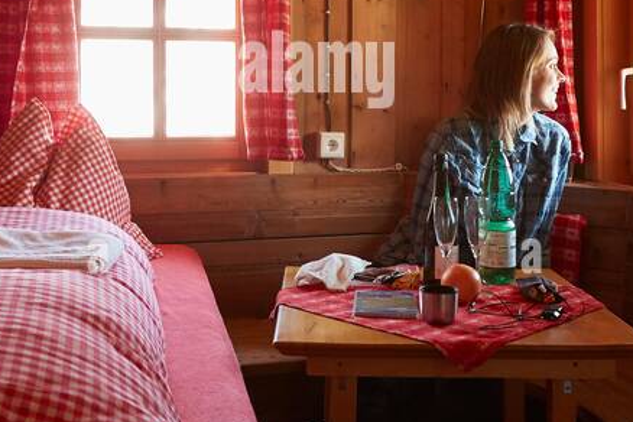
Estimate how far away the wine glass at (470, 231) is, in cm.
249.0
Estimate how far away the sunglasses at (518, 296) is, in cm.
198.3
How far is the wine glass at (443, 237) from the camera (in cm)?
260.2
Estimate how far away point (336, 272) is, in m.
2.20
